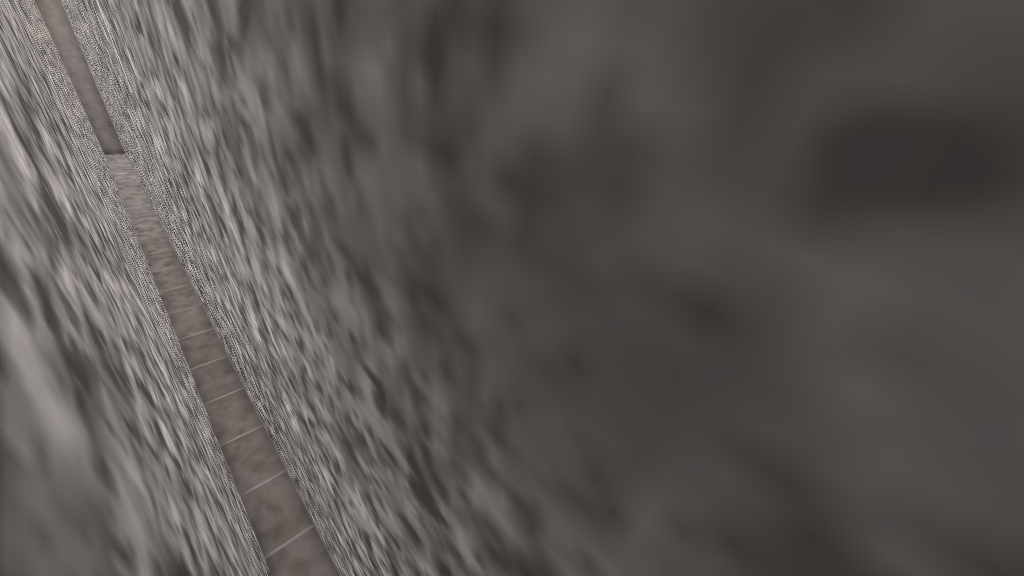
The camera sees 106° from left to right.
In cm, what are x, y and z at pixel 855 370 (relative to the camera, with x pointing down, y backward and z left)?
(1.3, -6.3, -5.5)

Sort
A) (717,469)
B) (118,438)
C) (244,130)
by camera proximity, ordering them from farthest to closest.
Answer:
(244,130)
(118,438)
(717,469)

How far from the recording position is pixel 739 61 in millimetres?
61

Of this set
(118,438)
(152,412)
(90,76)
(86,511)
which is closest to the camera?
(86,511)

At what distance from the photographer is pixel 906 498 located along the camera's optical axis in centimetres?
6.3

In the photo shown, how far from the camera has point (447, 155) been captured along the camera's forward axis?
0.121 meters

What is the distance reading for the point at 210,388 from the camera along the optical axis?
134.9 cm

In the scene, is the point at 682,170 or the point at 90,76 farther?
the point at 90,76

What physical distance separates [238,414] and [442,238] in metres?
1.494

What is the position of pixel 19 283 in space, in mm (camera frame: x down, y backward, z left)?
(-2, -167, 210)

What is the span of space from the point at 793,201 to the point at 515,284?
0.235 feet

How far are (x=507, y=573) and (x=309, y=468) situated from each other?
2.111ft

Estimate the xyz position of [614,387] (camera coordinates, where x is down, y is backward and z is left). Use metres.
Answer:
(0.026, -0.102, -0.027)

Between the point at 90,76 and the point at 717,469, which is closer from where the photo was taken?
the point at 717,469

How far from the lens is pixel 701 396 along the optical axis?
0.084 metres

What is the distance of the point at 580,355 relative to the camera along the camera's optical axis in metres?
0.107

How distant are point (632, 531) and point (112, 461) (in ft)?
0.770

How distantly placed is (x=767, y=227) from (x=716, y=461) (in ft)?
0.174

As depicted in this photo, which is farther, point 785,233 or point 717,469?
point 717,469

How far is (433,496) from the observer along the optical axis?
0.239m

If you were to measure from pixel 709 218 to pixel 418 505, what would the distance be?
274 mm

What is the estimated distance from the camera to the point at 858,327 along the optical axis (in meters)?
0.061

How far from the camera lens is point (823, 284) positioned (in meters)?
0.062
